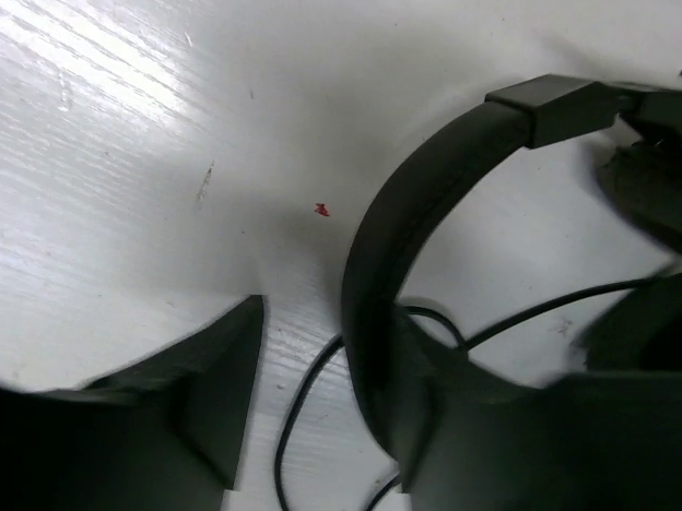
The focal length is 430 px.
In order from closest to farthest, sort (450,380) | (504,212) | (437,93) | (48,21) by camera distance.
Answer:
1. (450,380)
2. (48,21)
3. (437,93)
4. (504,212)

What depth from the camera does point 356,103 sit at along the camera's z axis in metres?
0.141

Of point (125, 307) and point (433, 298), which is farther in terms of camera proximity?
point (433, 298)

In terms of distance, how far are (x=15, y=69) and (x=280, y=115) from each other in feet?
0.241

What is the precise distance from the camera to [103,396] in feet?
0.193

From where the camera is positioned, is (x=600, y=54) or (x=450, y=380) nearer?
(x=450, y=380)

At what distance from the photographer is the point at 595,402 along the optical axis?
0.032 metres

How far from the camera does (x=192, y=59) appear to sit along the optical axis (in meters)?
0.126

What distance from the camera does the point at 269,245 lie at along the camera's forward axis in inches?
5.99

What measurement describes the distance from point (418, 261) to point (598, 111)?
78 millimetres

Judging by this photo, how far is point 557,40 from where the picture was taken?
149 mm

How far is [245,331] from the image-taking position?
121 millimetres

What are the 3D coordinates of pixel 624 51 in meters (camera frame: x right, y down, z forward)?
(0.103, -0.074, 0.156)

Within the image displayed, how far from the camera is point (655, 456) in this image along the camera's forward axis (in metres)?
0.030

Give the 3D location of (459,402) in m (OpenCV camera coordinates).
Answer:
(0.015, 0.019, 0.054)

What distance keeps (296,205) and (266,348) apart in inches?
2.30

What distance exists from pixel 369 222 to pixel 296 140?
0.037 metres

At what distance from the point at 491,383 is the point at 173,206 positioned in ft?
0.367

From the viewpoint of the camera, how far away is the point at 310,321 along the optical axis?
0.167m

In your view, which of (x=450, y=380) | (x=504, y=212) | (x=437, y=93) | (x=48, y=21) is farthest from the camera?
(x=504, y=212)

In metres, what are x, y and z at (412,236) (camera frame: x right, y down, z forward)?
(0.019, -0.005, 0.113)

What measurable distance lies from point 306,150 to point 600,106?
85 mm
